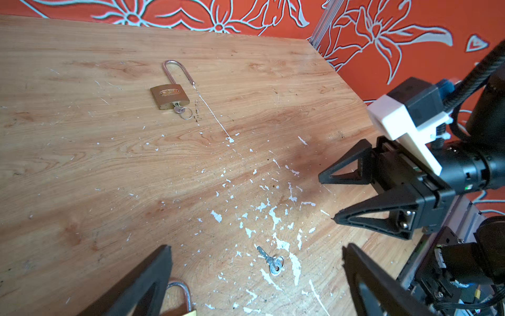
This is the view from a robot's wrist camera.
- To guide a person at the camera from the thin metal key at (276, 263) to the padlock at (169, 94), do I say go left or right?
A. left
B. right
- A
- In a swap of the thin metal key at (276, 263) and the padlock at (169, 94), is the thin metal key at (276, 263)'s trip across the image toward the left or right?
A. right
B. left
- B
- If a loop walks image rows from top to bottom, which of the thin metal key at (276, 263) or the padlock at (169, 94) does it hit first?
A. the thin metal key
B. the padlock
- B
